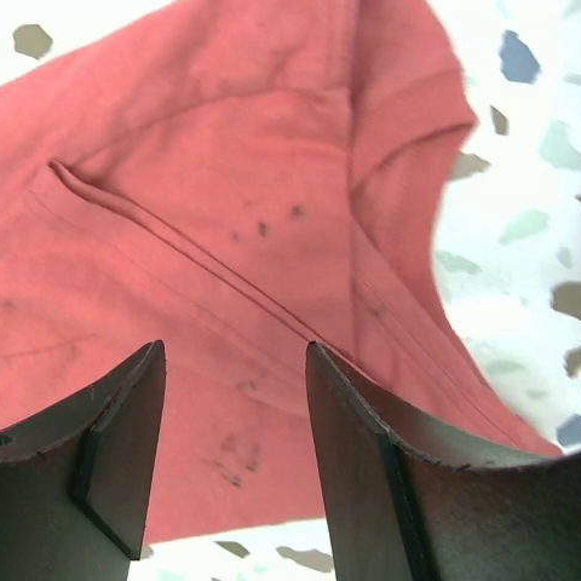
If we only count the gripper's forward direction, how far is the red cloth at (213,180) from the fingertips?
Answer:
8.5 centimeters
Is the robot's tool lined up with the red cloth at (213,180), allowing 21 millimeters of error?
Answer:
Yes
